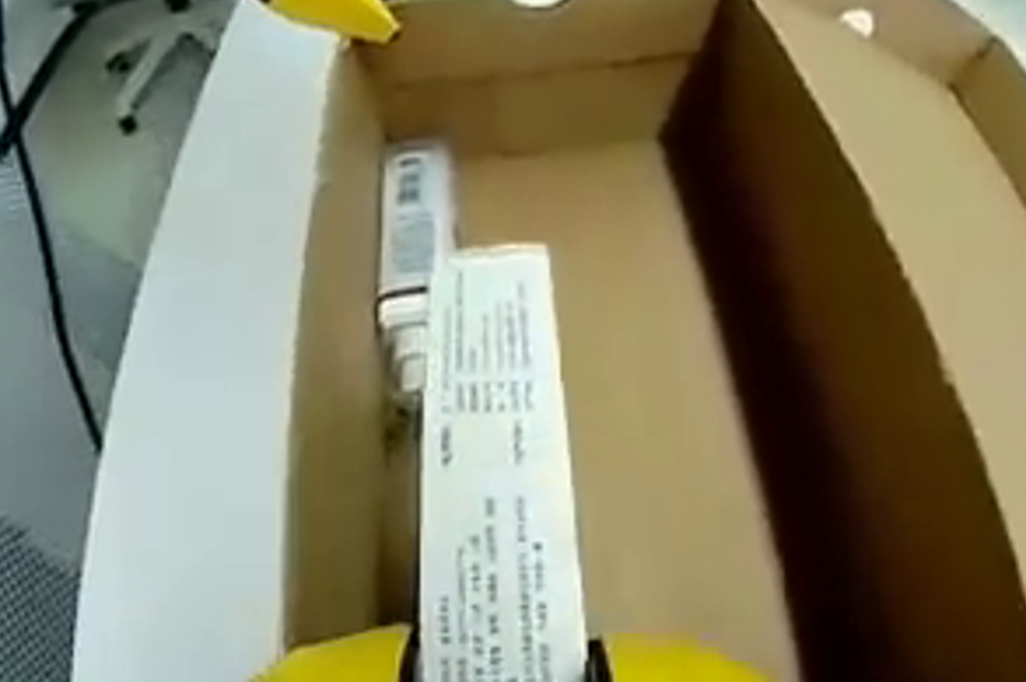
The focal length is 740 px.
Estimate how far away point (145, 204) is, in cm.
146.0
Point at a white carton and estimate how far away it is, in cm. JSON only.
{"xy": [498, 561], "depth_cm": 11.5}
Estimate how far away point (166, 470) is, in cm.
25.6
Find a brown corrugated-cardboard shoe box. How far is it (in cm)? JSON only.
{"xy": [905, 449], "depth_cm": 17.2}
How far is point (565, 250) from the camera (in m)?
0.29
